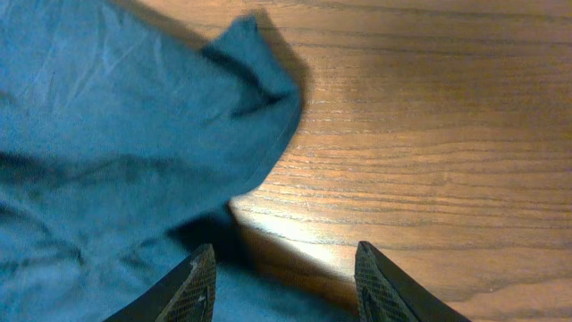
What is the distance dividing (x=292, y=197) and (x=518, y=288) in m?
0.169

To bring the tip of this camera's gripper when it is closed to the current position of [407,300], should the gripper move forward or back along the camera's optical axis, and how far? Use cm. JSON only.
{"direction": "back", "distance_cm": 3.6}

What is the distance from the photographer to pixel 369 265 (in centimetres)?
7.9

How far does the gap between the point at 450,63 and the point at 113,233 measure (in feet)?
0.986

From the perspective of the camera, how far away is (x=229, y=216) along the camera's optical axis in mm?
235

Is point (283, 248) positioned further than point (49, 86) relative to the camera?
No

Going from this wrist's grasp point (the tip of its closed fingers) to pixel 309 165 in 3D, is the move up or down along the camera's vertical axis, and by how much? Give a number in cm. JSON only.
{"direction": "up", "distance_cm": 3.1}

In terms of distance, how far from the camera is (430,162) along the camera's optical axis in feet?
0.677

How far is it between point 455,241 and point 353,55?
153mm

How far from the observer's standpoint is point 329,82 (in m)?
0.217

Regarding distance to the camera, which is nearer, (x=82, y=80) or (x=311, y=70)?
(x=311, y=70)

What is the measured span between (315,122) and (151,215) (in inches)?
6.20

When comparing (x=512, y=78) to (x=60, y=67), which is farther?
(x=60, y=67)

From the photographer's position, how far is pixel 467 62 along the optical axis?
0.656 feet

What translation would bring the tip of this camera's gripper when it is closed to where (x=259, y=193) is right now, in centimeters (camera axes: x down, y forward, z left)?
(-0.8, 13.5, 1.9)

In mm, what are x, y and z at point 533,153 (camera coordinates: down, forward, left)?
(-4, 194, -169)

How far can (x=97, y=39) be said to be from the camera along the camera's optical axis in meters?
0.250

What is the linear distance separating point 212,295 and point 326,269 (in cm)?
14.9

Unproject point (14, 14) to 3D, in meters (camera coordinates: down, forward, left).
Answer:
(-0.132, 0.263, 0.245)

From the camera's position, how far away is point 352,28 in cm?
21.3

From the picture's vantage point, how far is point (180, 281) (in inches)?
2.67

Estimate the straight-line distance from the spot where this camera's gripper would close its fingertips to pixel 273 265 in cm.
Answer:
14.3

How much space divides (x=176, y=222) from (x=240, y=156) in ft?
0.261

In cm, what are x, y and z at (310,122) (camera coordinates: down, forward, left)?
(-2.8, 22.1, -2.1)

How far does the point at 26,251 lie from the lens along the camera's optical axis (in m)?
0.271
